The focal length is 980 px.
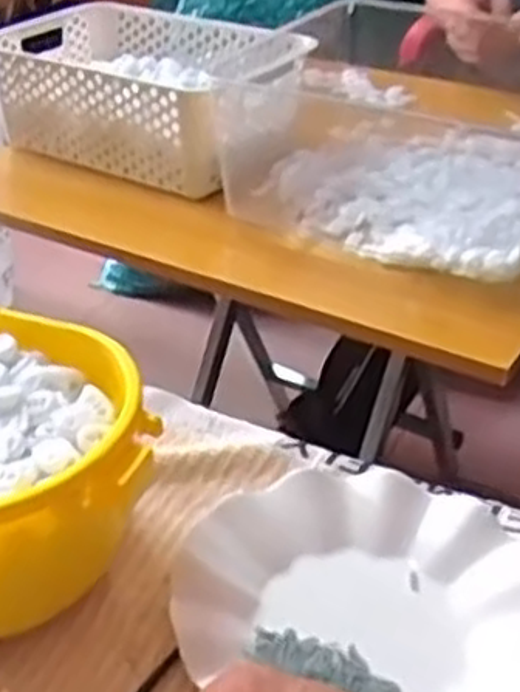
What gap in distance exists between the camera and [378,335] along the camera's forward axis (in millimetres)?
758

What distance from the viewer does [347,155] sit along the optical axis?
38.49 inches

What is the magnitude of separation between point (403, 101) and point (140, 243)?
0.484 metres

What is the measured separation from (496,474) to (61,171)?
0.732 metres

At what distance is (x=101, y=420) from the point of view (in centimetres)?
48.7

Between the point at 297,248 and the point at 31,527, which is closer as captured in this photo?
the point at 31,527

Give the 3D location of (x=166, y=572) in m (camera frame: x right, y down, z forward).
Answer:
(-0.049, 0.118, 0.511)

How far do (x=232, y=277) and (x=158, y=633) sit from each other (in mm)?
392

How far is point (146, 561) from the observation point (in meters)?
0.526

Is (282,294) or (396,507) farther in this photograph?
(282,294)

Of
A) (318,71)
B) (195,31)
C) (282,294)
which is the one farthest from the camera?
(318,71)

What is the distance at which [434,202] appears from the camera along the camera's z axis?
2.929ft

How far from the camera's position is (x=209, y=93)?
870 mm

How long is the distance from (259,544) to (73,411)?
0.122m

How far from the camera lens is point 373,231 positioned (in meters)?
0.868

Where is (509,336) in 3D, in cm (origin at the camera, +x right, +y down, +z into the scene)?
(18.2, -0.7, 75.0)

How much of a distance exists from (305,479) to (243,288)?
0.298 meters

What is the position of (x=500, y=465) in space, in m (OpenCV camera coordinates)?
(0.319, 0.159, 1.363)

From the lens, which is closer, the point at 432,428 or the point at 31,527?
the point at 31,527

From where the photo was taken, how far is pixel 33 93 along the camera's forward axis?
0.968m

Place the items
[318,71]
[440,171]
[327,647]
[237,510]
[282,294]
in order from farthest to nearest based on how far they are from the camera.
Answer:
1. [318,71]
2. [440,171]
3. [282,294]
4. [237,510]
5. [327,647]

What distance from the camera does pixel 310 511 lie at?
0.536 m

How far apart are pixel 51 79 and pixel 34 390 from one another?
53.5 centimetres
